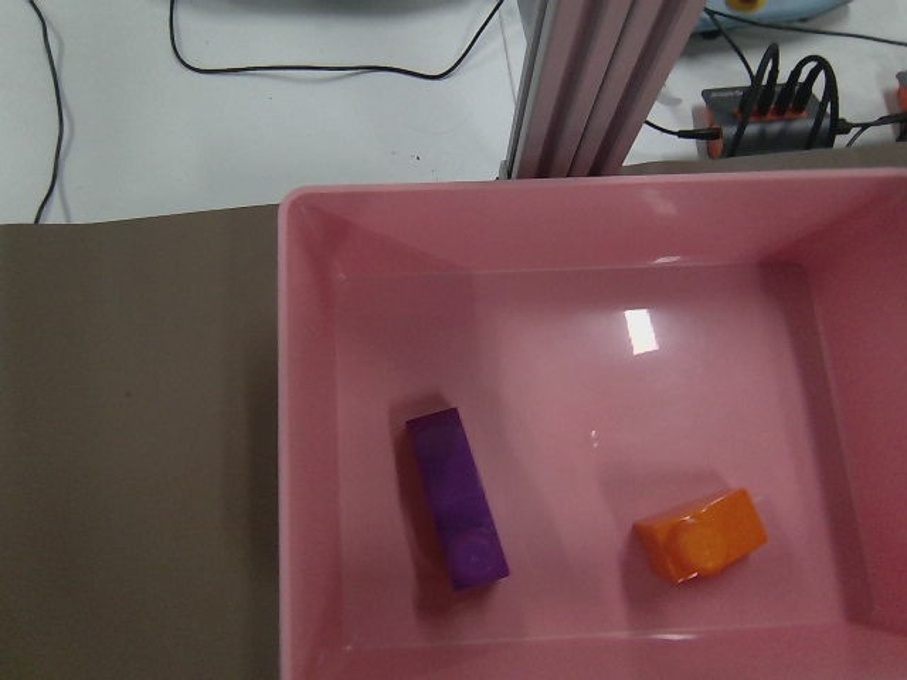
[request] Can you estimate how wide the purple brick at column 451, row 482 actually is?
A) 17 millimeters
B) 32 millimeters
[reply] B)
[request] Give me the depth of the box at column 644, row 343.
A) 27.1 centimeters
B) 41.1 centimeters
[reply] B)
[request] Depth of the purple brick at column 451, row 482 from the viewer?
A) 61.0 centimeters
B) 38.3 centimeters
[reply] B)
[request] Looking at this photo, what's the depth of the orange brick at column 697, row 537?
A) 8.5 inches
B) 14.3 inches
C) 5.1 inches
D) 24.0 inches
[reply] B)
